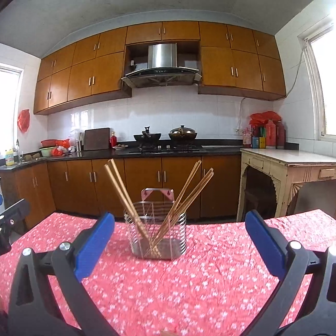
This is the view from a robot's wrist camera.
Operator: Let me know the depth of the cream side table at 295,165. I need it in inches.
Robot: around 24.6in
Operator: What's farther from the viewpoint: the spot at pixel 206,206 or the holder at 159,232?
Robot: the spot at pixel 206,206
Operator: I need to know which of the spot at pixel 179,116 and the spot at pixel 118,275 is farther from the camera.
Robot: the spot at pixel 179,116
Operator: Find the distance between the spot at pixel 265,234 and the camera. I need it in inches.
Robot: around 3.0in
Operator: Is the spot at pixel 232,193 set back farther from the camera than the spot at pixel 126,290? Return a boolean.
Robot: true
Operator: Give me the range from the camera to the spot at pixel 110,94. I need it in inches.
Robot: around 65.8in
